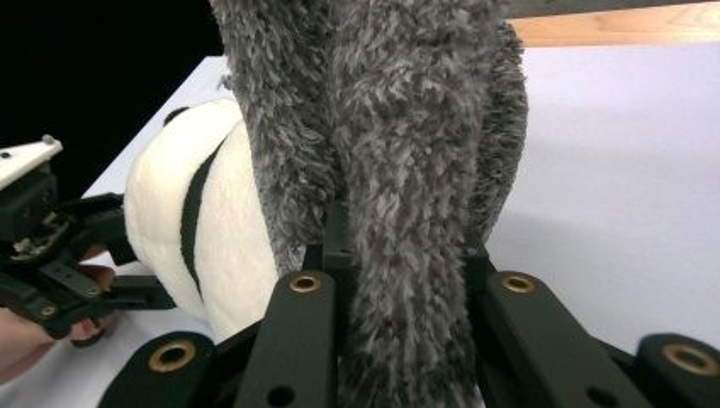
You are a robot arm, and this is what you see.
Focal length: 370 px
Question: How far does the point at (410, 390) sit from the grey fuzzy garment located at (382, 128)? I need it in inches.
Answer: About 1.9 inches, straight-line.

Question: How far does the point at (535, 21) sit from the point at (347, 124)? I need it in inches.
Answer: About 13.7 inches, straight-line.

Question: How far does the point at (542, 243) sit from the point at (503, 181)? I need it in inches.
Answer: About 4.1 inches, straight-line.

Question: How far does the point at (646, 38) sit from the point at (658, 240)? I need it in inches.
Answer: About 7.1 inches, straight-line.

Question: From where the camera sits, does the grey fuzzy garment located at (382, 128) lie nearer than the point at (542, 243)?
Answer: Yes.

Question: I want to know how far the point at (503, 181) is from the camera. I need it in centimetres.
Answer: It's about 12.8 centimetres away.

